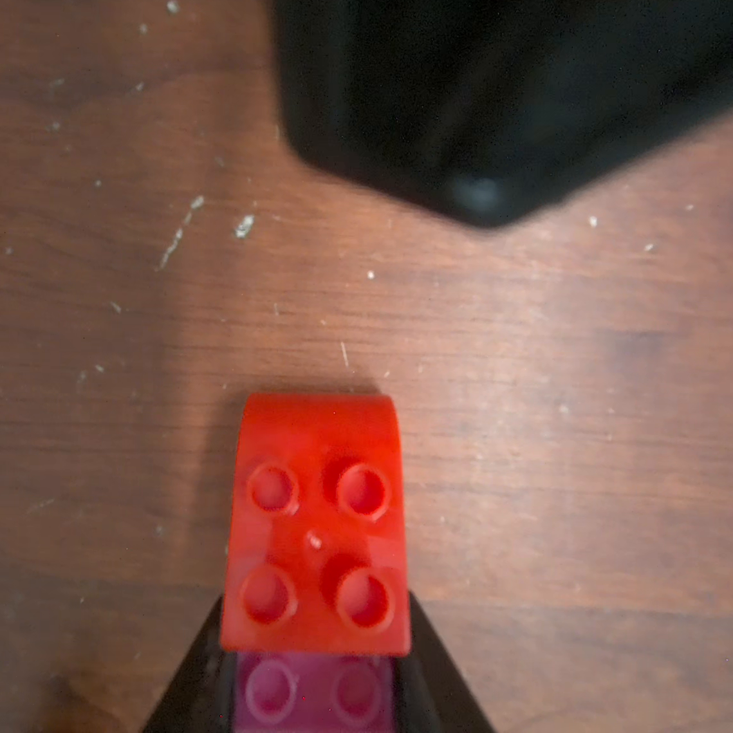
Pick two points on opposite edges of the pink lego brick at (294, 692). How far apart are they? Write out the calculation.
Physical span ~ 2.5 cm
Opposite edges: (235, 692), (392, 692)
Span in pixels = 392 - 235 = 157 px
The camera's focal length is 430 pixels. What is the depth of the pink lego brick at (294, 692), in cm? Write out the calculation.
Depth = focal length * physical span / span in pixels = 430 * 2.5 / 157 = 6.8 cm
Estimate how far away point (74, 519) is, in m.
0.12
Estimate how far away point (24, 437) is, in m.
0.11
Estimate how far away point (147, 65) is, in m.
0.10
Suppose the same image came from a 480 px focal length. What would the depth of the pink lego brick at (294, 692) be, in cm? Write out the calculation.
Depth = focal length * physical span / span in pixels = 480 * 2.5 / 157 = 7.6 cm
